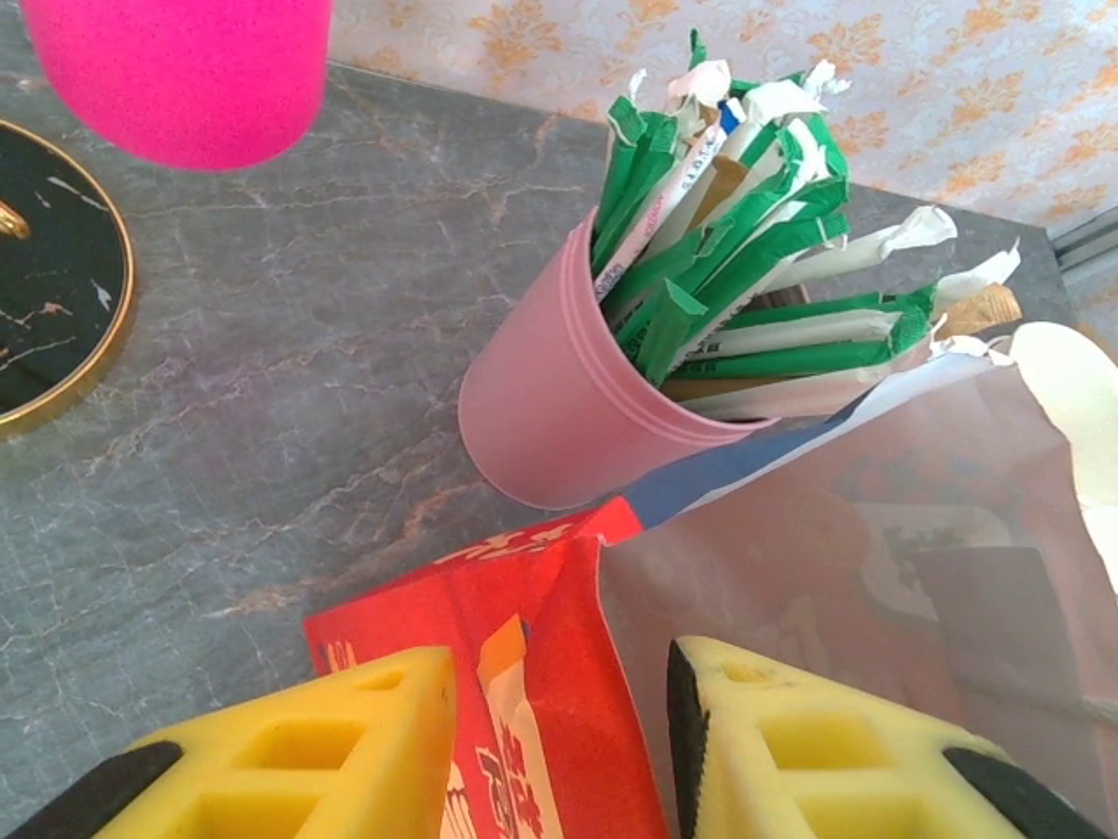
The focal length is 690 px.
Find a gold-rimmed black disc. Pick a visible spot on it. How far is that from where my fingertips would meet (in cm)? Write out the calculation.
Where the fingertips would meet: pixel (559, 675), depth ~ 9.4 cm
Gold-rimmed black disc: pixel (67, 280), depth ~ 29.7 cm
Forward = object depth - fingertip depth = 29.7 - 9.4 = 20.3 cm
Right of the fingertips ~ -21.2 cm
Down from the fingertips ~ -9.6 cm
Total distance = sqrt(forward**2 + right**2 + down**2) = sqrt(20.3**2 + (-21.2)**2 + (-9.6)**2) = 30.9 cm
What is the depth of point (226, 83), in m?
0.19
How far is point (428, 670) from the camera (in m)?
0.08
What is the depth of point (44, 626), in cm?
27.5
